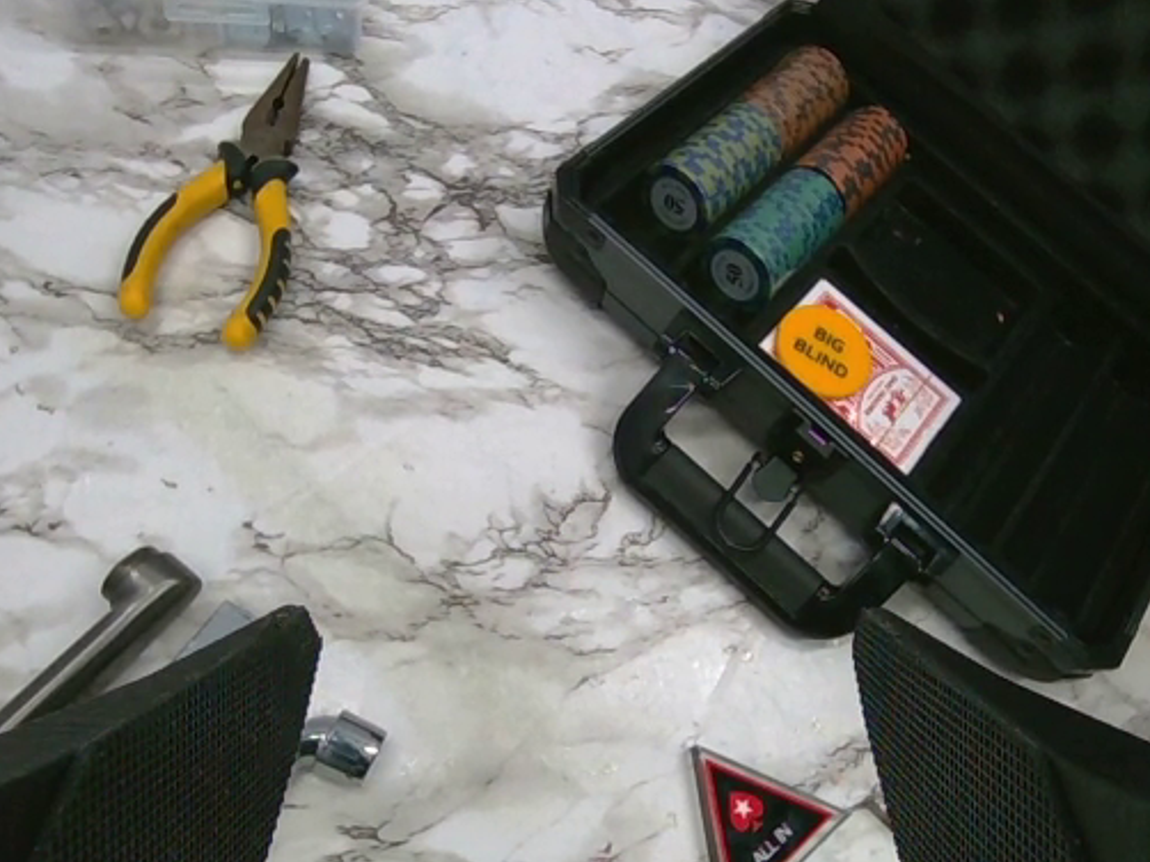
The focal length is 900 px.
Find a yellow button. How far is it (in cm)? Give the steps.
Position in the image: (823, 347)
Endpoints: (788, 313), (861, 386)
Size in pixels = √((861 − 788)² + (386 − 313)²) = 103 px
Physical size ≈ 4.8 cm
Depth = focal length × physical size ÷ size in pixels = 900 × 4.8 ÷ 103 = 41.9 cm
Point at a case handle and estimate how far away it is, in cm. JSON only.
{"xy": [777, 576], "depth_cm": 38.1}
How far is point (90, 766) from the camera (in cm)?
8.7
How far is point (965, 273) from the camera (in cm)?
49.6
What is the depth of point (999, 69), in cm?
47.6
